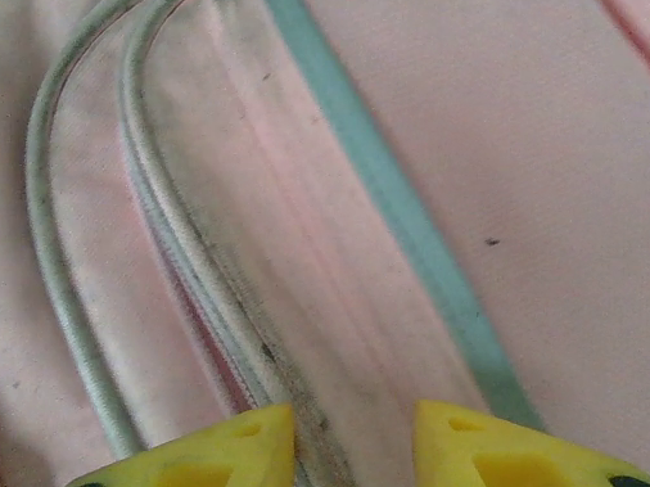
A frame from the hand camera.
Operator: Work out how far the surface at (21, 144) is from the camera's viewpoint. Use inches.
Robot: 5.4 inches.
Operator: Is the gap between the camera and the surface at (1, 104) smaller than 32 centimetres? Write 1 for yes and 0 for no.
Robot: 1
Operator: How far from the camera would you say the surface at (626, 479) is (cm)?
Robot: 6.1 centimetres.
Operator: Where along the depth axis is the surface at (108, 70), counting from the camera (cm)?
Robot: 13.9 centimetres.
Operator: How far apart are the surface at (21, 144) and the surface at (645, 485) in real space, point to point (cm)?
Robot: 15.6 centimetres.
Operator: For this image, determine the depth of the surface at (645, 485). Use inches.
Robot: 2.4 inches.
